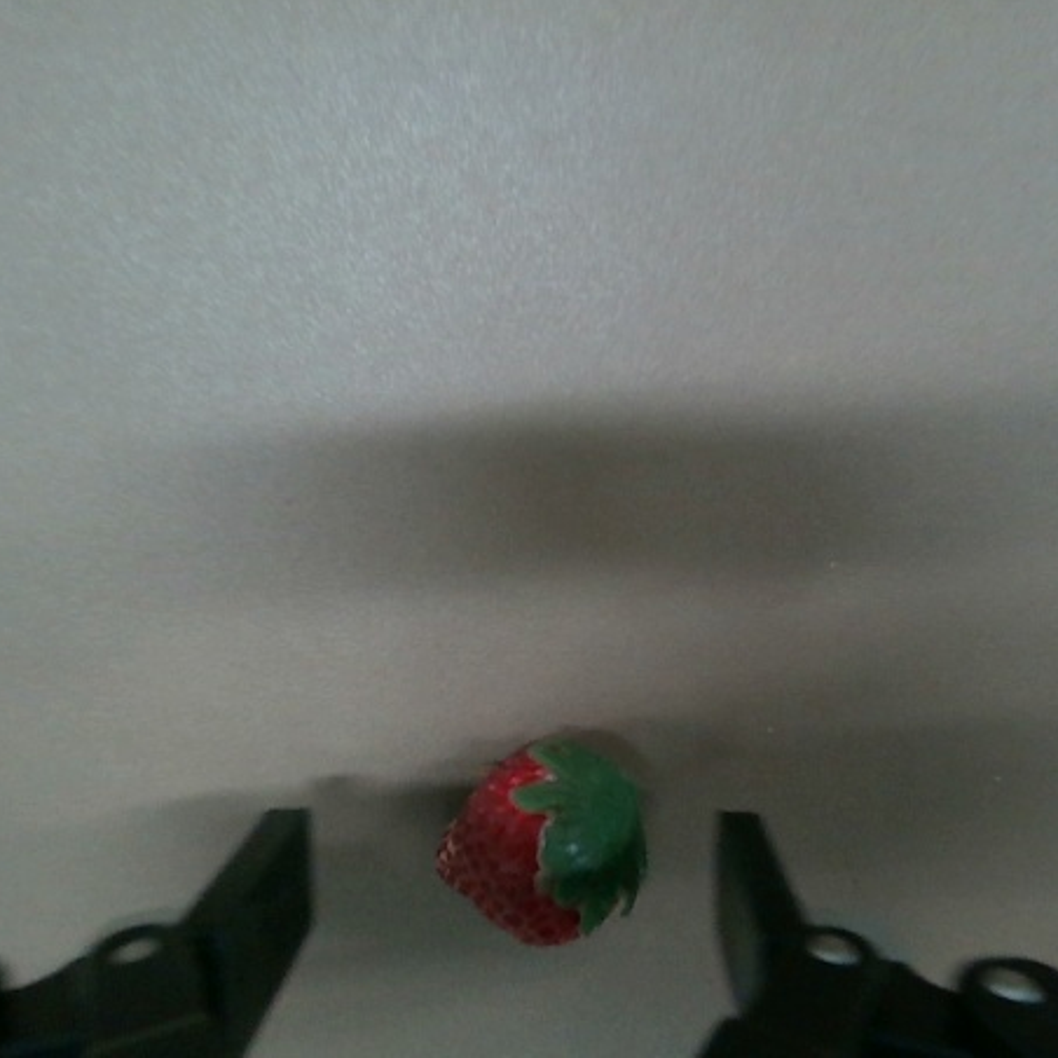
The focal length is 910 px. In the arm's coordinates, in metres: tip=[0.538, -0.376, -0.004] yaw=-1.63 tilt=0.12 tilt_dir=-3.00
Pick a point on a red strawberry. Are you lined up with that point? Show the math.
Red strawberry: pixel (544, 848)
Spot straight below the gripper: (512, 849)
Gap right in the image ≈ 0.006 m
Gap up in the image ≈ 0.010 m
Image right, in the arm's axes = (cos(yaw), sin(yaw)) = (cos(-1.63), sin(-1.63)) = (-0.059, -0.998)
Image up, in the arm's axes = (-sin(yaw), cos(yaw)) = (0.998, -0.059)
Move = gap right · image right + gap up · image up = 0.006 · (-0.059, -0.998) + 0.010 · (0.998, -0.059) = (0.010, -0.007) m
New position = tip + move = (0.538, -0.376) + (0.010, -0.007) = (0.548, -0.383) m
Length of the move = √(0.010² + (-0.007)²) = 0.012 m
Lined up (within 0.02 m)? 0.012 < 0.02, so yes
